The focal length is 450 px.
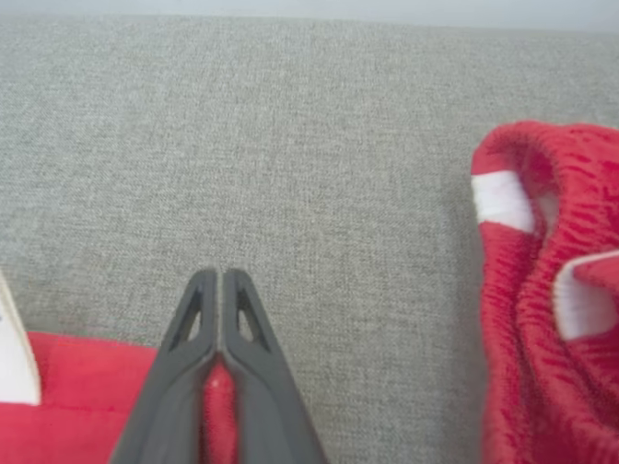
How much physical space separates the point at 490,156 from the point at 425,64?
0.289 ft

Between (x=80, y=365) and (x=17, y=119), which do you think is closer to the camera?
(x=80, y=365)

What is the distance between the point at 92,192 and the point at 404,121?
0.389ft

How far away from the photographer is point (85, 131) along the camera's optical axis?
161 mm

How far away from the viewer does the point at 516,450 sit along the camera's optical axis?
0.089 meters

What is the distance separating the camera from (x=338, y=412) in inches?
4.58

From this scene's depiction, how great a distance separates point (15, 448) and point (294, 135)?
0.130m

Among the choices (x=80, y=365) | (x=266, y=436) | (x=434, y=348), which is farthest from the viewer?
(x=434, y=348)

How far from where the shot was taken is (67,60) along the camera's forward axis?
0.189 metres

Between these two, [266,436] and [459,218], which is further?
[459,218]

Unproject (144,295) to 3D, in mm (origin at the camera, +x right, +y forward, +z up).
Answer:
(-47, 126, -19)

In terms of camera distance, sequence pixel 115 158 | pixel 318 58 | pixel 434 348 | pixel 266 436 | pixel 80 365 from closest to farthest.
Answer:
1. pixel 266 436
2. pixel 80 365
3. pixel 434 348
4. pixel 115 158
5. pixel 318 58

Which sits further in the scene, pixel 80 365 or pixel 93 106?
pixel 93 106

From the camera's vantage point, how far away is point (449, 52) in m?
0.217

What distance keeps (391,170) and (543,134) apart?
5.0cm

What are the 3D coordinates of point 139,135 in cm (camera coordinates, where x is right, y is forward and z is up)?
(-6.3, 16.3, 3.6)

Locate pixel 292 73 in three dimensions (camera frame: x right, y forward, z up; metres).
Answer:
(-0.007, 0.194, 0.067)

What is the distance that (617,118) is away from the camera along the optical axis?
0.658 feet

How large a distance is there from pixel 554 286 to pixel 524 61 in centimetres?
14.6

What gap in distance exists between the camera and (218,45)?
8.02 inches

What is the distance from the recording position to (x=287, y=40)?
0.693 ft

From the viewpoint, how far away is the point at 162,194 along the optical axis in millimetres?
147

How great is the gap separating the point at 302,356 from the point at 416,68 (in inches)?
5.57
